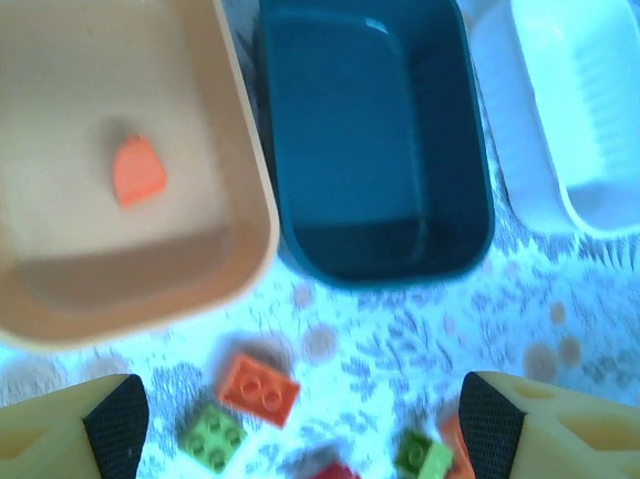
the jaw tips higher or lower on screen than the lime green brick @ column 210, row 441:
higher
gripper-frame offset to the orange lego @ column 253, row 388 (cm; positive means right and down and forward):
[-3.0, +13.9, +13.8]
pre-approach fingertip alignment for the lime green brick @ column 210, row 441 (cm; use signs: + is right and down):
[-5.4, +15.9]
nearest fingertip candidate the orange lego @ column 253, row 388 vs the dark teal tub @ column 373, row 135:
orange lego
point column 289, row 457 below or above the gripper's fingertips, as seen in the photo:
below
